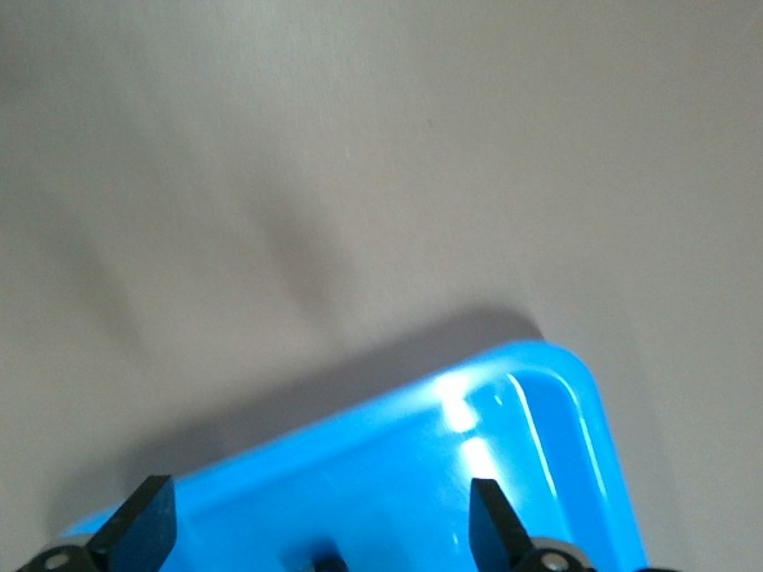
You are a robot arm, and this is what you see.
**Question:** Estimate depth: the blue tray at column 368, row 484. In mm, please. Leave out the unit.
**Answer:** 255

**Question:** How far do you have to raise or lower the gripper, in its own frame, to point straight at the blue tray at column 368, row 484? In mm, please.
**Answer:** 32 down

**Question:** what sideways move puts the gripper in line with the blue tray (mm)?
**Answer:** 18 right

